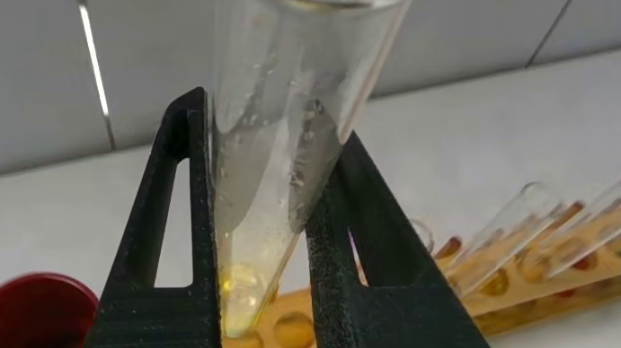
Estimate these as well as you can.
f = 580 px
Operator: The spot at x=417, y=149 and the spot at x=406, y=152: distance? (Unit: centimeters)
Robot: I'd say 1.0 centimeters.
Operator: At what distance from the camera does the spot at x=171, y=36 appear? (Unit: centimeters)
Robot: 39.9 centimeters from the camera.
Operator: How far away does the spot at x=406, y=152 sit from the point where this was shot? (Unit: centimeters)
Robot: It's 51.1 centimeters away.
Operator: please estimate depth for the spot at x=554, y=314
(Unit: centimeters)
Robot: Roughly 43.7 centimeters.
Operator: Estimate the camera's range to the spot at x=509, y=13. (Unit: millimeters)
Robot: That's 507 millimeters.
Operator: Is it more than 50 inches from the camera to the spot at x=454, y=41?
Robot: nope
